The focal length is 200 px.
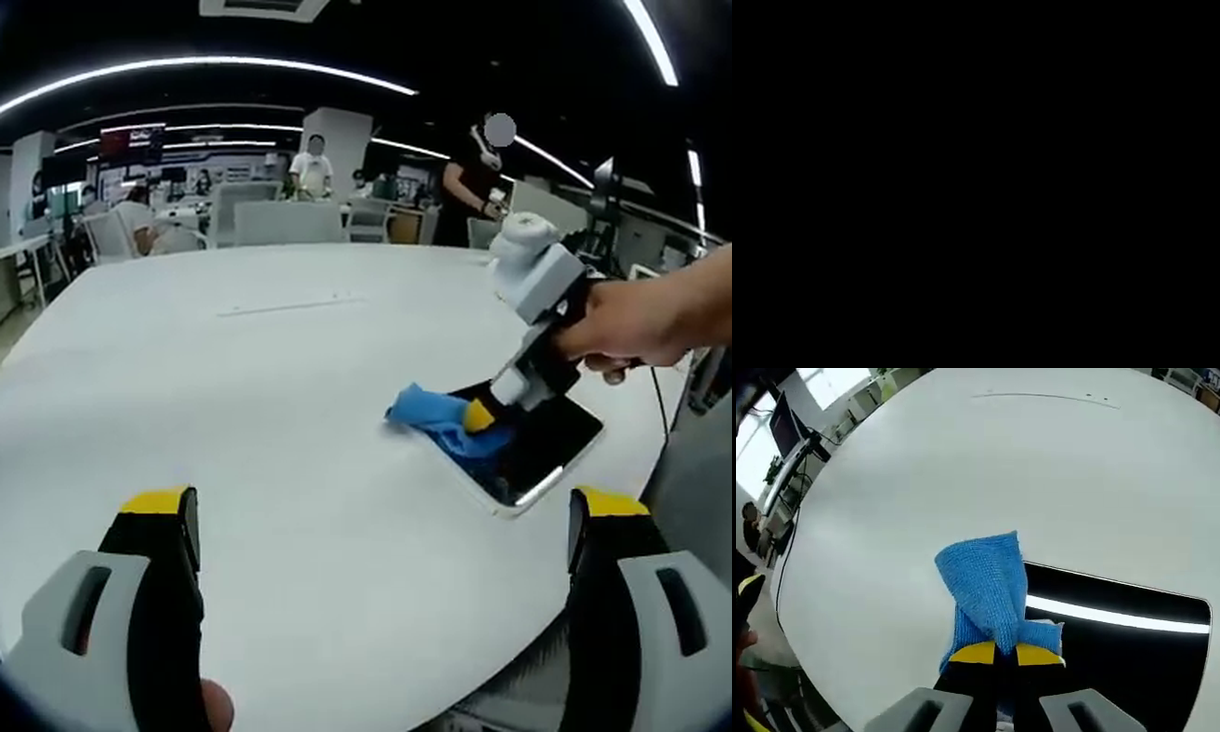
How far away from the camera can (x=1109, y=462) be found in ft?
0.569

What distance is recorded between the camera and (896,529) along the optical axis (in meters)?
0.208

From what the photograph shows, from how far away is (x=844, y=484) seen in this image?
31.8 centimetres

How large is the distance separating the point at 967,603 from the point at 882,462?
303 mm

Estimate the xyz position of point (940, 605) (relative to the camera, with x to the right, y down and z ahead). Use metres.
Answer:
(-0.033, 0.046, 0.159)

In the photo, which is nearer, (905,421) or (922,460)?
(922,460)

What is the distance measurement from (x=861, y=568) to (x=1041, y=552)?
0.650 feet

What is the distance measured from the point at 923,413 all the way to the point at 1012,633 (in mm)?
453

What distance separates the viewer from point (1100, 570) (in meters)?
0.133

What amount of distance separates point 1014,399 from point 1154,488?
279 millimetres

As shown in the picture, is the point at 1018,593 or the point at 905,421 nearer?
the point at 1018,593

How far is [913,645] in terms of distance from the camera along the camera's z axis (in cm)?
15.0

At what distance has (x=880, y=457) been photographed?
30.4 centimetres

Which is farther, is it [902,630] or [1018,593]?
[902,630]

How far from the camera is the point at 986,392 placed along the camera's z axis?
320 mm

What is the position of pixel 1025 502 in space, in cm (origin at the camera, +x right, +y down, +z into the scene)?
(4.4, -4.5, 17.8)

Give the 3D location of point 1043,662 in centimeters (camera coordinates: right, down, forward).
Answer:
(3.0, 5.3, 7.8)

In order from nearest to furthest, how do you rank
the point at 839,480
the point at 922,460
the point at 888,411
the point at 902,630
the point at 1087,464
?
the point at 902,630, the point at 1087,464, the point at 922,460, the point at 839,480, the point at 888,411

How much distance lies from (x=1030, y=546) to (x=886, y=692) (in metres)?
0.194

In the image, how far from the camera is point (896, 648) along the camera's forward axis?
0.153 m

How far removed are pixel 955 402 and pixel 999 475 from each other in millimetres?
279

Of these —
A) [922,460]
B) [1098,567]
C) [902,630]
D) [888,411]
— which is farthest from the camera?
[888,411]

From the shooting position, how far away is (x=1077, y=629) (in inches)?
4.67
